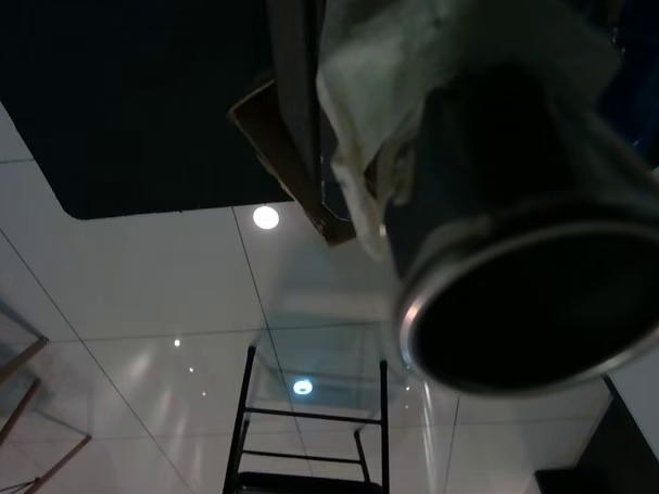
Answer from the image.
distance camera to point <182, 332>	1081 millimetres
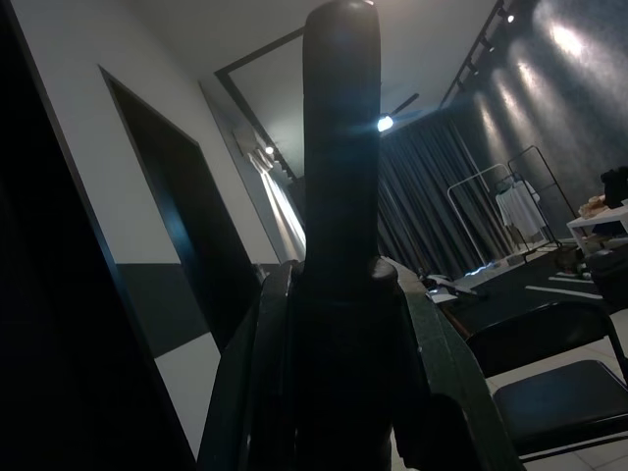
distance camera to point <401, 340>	79 millimetres
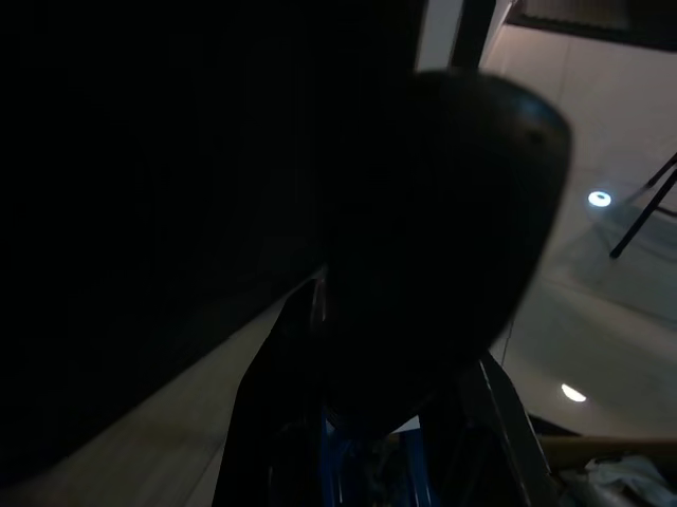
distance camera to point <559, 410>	866 millimetres
